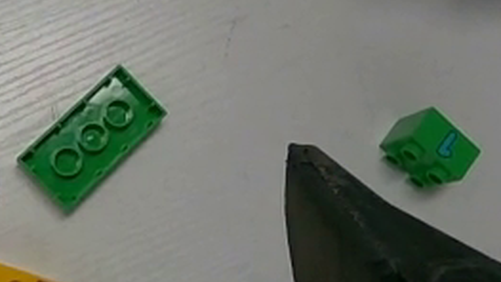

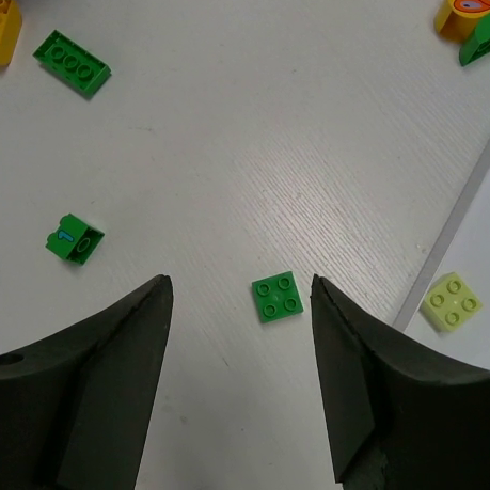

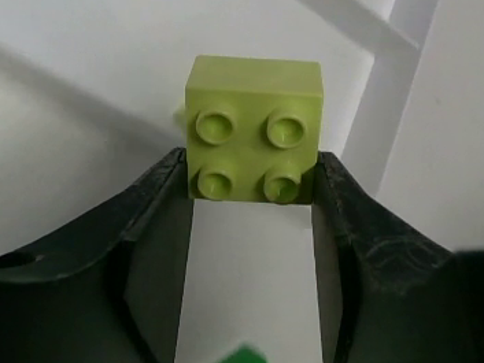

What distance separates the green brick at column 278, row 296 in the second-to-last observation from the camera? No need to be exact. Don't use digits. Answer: three hundred nine millimetres
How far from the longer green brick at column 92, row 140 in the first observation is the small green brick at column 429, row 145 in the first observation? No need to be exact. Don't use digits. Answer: one hundred fifty-five millimetres
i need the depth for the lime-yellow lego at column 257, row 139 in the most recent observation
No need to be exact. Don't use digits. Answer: one hundred twenty-eight millimetres
